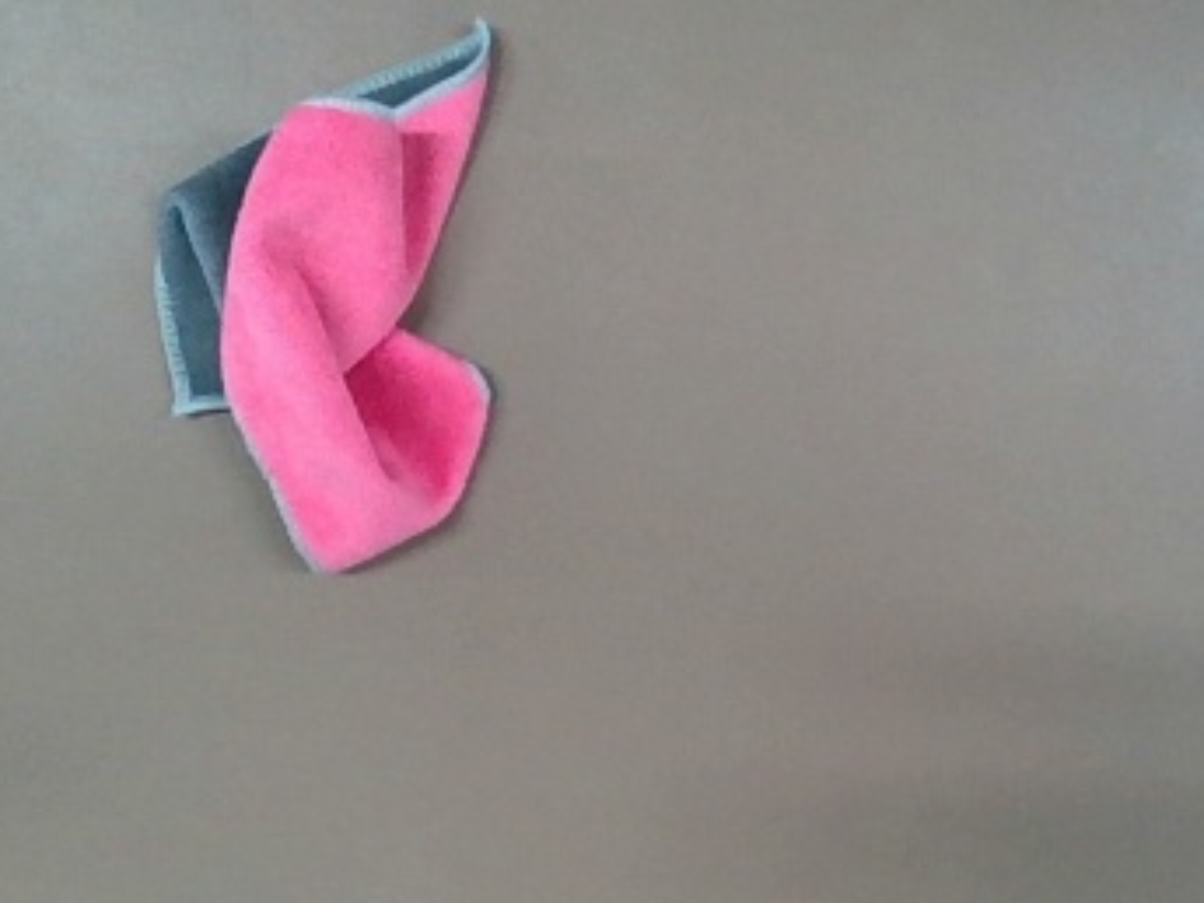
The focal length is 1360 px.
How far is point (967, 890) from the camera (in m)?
0.615
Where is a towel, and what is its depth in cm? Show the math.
Location: (302, 239)
Edges: (321, 568), (325, 96)
Apparent span = sqrt((325 - 321)^2 + (568 - 96)^2) = 472 px
Real span: about 19.0 cm
Depth = focal length * real span / apparent span = 1360 * 19.0 / 472 = 54.7 cm
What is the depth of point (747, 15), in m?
0.552
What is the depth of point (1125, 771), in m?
0.610
